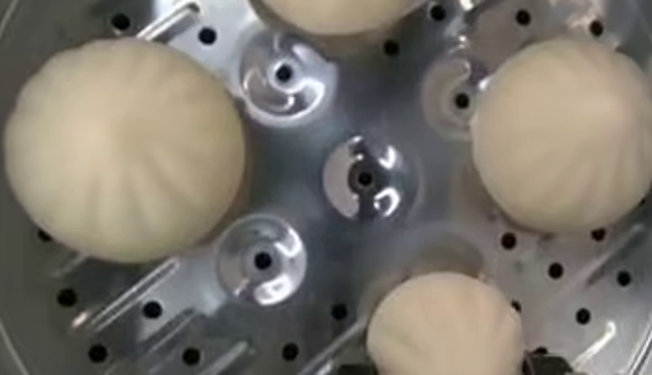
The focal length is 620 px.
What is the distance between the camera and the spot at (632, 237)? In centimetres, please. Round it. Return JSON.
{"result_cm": 25}

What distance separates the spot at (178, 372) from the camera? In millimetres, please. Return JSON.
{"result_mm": 242}

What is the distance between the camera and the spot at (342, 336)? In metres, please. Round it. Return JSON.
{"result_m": 0.24}

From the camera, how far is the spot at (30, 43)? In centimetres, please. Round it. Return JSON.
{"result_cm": 25}

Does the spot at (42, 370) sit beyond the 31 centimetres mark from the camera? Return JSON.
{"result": false}

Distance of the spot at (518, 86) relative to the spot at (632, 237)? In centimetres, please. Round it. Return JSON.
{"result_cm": 9}

